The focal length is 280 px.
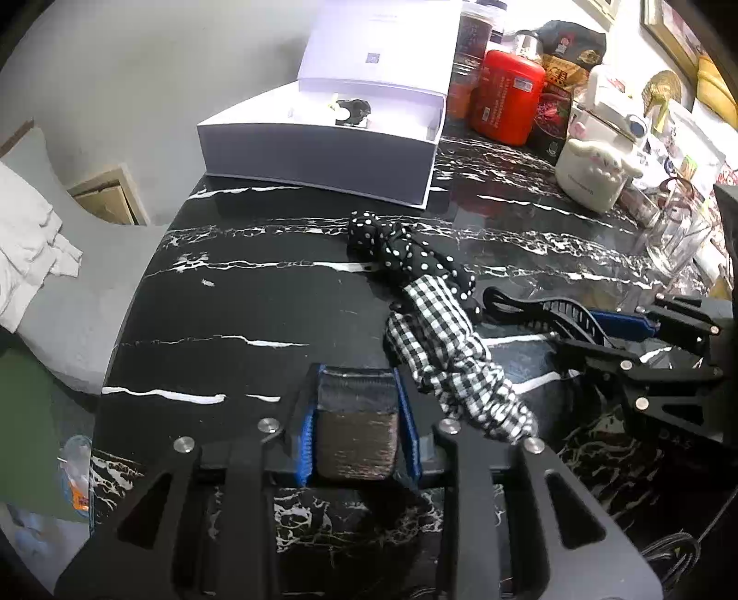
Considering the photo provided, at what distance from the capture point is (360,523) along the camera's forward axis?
90mm

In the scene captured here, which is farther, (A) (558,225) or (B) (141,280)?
(A) (558,225)

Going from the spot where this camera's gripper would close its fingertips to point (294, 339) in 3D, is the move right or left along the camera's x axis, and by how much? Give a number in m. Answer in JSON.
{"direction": "left", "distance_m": 0.034}

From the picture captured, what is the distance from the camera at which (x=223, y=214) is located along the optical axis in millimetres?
208

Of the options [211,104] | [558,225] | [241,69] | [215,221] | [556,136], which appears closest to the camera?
[215,221]

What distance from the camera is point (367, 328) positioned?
5.93 inches

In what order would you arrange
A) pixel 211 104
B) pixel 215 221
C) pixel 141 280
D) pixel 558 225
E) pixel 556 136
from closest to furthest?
pixel 141 280
pixel 215 221
pixel 558 225
pixel 556 136
pixel 211 104

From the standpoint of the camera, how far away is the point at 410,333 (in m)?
0.133

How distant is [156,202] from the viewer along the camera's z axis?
0.639m

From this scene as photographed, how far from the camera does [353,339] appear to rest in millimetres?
146

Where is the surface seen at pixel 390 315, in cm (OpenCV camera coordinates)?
(1.6, 1.1, 14.7)

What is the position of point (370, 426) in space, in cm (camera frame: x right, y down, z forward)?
(0.3, 4.1, 8.3)

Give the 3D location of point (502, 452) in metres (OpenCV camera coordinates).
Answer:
(0.040, 0.044, 0.064)

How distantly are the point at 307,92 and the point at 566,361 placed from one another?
46.1 centimetres

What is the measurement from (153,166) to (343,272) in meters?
0.740

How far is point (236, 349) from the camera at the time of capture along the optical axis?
0.138 meters

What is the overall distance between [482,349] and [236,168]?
25.7 cm

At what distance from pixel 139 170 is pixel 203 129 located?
0.598 metres

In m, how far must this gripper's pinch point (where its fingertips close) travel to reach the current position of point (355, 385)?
0.039

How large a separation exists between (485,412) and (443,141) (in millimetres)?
356

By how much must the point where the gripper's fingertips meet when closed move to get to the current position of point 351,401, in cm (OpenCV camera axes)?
(-0.3, 0.0, -4.3)

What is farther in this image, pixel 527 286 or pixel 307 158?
pixel 307 158

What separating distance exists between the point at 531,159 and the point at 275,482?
0.483 m

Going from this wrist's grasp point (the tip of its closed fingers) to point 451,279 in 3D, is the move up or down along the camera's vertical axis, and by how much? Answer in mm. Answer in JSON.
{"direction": "up", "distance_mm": 43}

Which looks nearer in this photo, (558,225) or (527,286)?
(527,286)

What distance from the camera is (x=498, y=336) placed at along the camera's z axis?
0.495 ft

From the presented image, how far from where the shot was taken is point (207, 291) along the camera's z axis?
0.160 m
